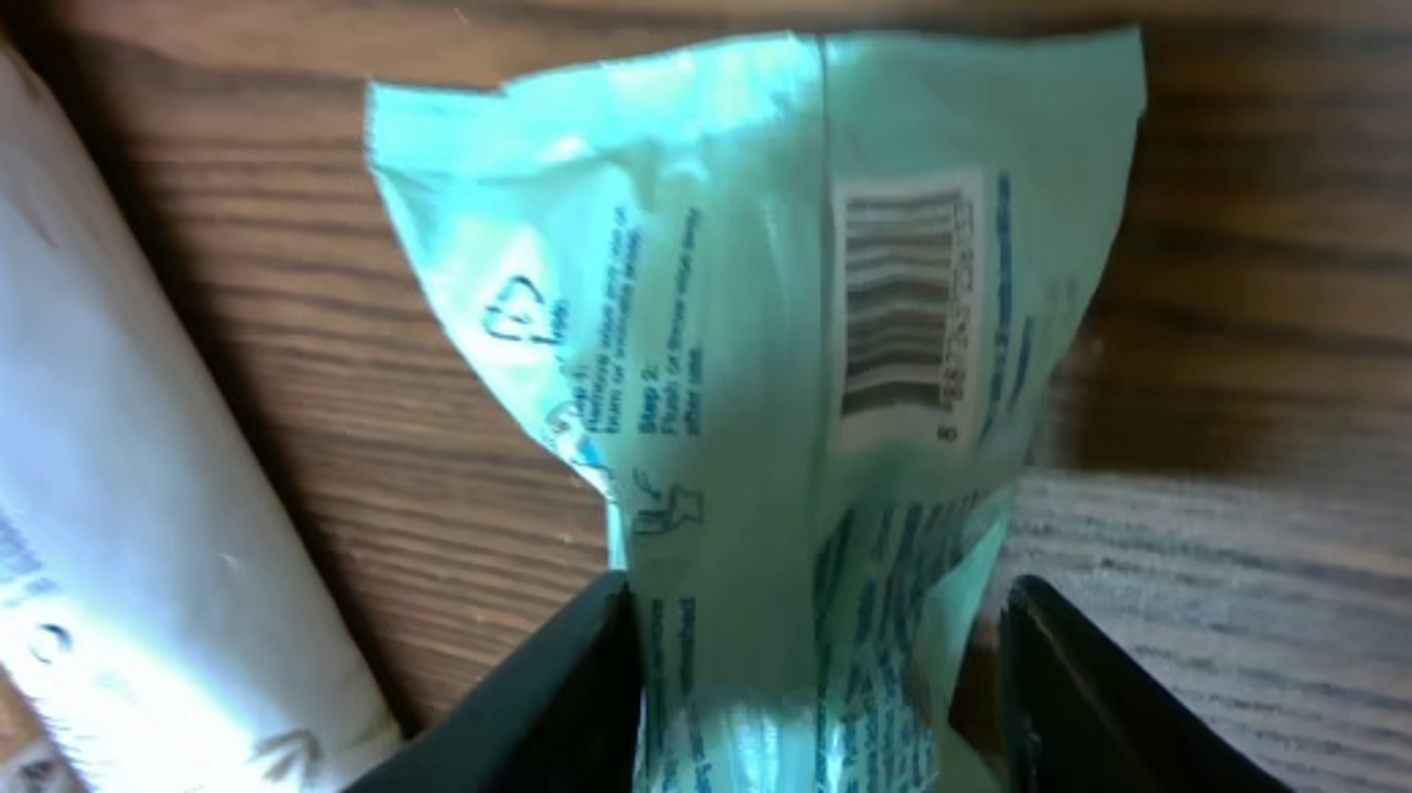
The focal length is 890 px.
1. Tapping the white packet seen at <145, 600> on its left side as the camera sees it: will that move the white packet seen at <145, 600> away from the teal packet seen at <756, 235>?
no
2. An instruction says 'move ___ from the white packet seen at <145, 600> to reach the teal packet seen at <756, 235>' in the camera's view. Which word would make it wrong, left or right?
left
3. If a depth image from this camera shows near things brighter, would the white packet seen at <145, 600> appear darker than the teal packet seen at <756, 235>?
yes
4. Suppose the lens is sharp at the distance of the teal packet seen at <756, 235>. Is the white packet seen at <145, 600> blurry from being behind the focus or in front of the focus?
behind the focus
